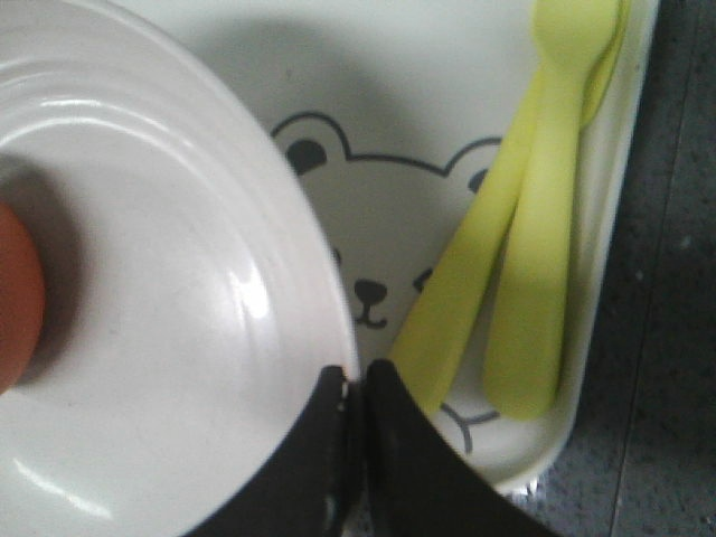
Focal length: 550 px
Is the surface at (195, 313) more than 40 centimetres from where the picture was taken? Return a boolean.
False
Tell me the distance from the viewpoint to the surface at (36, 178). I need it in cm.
16.6 centimetres
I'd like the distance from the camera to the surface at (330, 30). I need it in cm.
20.2 centimetres
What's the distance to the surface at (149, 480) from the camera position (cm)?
16.2 centimetres
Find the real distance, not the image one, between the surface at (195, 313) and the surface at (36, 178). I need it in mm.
64 millimetres
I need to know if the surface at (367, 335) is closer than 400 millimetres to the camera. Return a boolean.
True
